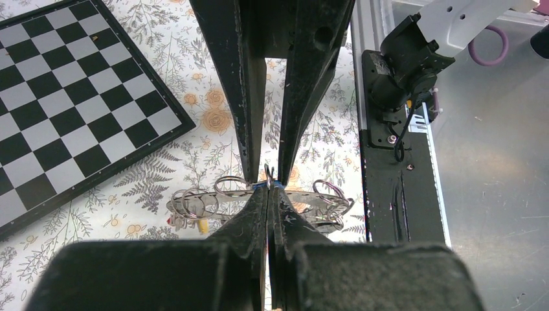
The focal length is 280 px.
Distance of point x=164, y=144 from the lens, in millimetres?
396 millimetres.
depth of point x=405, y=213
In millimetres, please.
423 millimetres.
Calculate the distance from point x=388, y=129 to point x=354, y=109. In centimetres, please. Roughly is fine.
6 centimetres.
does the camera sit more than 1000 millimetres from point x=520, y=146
Nope.
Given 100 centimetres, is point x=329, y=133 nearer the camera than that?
Yep.
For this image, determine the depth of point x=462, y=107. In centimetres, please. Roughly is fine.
52 centimetres.
